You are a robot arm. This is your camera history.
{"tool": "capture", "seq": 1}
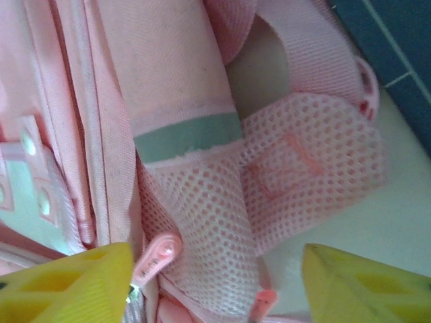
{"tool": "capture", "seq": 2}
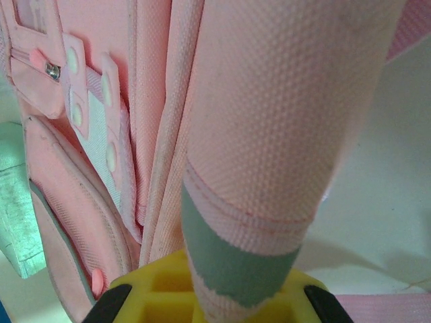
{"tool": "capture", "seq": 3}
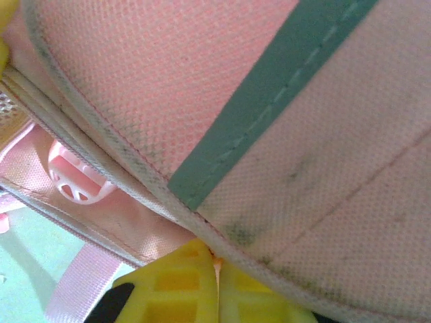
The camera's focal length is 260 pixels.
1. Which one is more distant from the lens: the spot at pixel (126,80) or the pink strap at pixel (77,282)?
the pink strap at pixel (77,282)
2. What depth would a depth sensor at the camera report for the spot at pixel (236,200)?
roughly 6.2 cm
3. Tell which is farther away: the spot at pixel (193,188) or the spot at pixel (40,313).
the spot at pixel (40,313)
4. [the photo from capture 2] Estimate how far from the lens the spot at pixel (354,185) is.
roughly 13.0 cm
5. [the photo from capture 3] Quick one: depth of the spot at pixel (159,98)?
roughly 6.6 cm
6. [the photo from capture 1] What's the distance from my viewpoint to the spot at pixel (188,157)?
roughly 8.5 cm
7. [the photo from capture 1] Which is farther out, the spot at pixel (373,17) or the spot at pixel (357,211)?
the spot at pixel (357,211)
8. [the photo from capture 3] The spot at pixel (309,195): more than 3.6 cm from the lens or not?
yep
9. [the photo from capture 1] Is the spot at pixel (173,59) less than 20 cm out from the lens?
yep
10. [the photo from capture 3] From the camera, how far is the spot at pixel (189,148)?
roughly 6.5 cm
